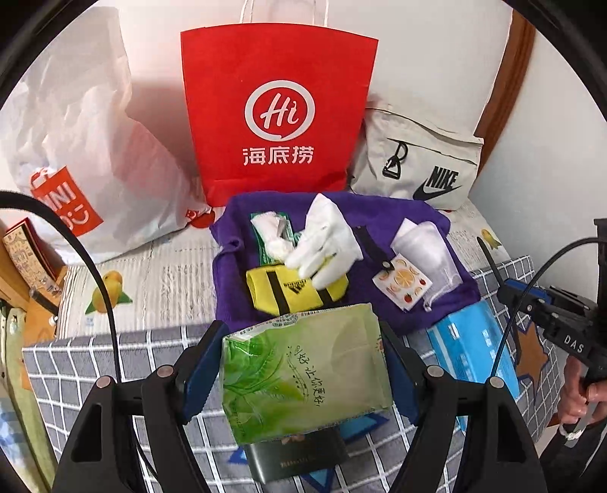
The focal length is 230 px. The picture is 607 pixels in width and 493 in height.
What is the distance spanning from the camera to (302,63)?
189 millimetres

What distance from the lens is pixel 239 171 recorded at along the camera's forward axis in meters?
0.303

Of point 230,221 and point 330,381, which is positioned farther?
point 230,221

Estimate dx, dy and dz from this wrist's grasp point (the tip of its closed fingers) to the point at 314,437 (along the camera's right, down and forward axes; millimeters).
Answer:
(12, 98, 12)

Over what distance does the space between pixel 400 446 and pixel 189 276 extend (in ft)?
1.082

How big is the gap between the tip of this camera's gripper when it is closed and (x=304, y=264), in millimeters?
119

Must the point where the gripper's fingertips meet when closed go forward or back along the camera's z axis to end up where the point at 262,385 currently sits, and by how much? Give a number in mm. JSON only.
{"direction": "back", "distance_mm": 43}

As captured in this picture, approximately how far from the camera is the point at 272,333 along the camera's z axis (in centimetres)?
9.8

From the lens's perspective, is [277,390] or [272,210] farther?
[272,210]

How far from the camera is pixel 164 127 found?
310mm

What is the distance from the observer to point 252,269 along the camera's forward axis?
264 mm

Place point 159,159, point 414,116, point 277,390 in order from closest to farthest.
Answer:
point 277,390 → point 159,159 → point 414,116

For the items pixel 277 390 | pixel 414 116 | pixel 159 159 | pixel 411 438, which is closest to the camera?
pixel 277 390

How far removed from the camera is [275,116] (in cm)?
24.3

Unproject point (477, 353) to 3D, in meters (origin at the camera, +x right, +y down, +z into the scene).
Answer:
(0.205, 0.103, 0.196)

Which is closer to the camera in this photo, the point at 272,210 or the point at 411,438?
the point at 411,438

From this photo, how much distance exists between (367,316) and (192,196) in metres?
0.333

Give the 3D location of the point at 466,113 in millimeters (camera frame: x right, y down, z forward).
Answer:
(458, -411, 414)

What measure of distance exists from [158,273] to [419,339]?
35.4 cm

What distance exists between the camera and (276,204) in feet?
1.088

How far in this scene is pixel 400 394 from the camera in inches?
2.90

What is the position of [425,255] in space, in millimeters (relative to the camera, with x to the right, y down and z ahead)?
(180, -12, 298)

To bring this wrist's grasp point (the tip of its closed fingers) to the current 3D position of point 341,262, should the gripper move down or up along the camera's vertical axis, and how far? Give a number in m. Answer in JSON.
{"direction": "up", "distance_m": 0.035}

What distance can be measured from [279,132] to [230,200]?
0.116m

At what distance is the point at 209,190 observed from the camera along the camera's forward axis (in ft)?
1.059

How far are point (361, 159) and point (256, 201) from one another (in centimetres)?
18.8

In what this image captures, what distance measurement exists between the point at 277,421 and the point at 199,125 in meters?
0.303
